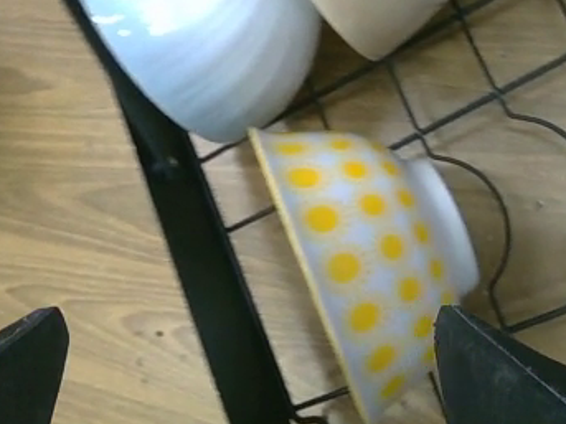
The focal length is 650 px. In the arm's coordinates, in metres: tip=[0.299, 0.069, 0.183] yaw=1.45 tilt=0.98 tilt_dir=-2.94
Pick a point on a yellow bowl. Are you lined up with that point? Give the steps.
Yellow bowl: pixel (373, 221)
Spot straight below the gripper: (317, 309)
Offset right in the picture ≈ 0.013 m
Offset up in the picture ≈ 0.026 m
Picture right, in the arm's axes = (cos(yaw), sin(yaw)) = (cos(1.45), sin(1.45)) = (0.121, 0.993)
Picture up, in the arm's axes = (-sin(yaw), cos(yaw)) = (-0.993, 0.121)
Move = offset right * picture right + offset up * picture up = 0.013 * (0.121, 0.993) + 0.026 * (-0.993, 0.121) = (-0.024, 0.016) m
Target = tip + move = (0.299, 0.069) + (-0.024, 0.016) = (0.275, 0.085) m
Length of the move = sqrt((-0.024)^2 + 0.016^2) = 0.029 m
Lined up (within 0.02 m)? 0.029 >= 0.02, so no
